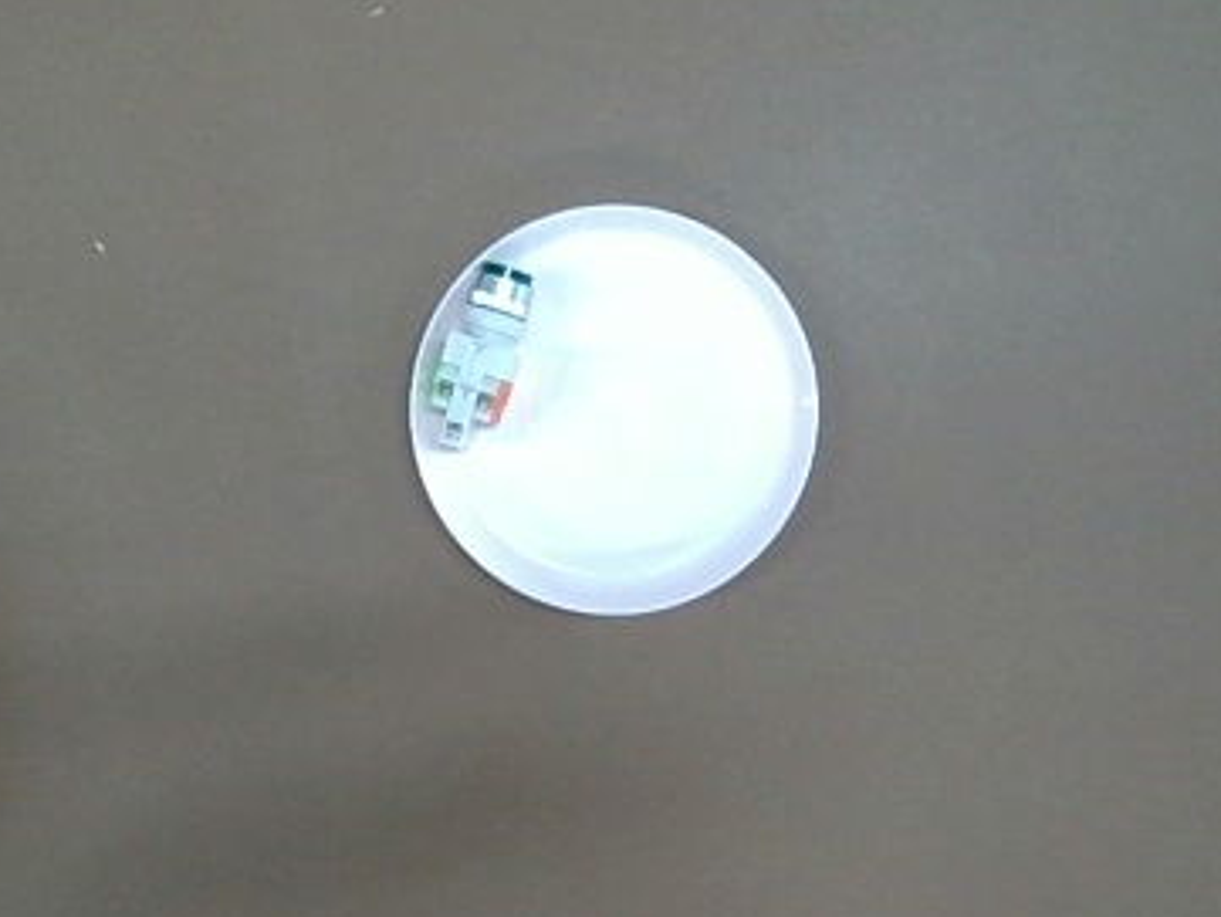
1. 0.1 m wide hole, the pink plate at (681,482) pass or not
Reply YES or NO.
NO
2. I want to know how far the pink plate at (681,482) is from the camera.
about 608 mm
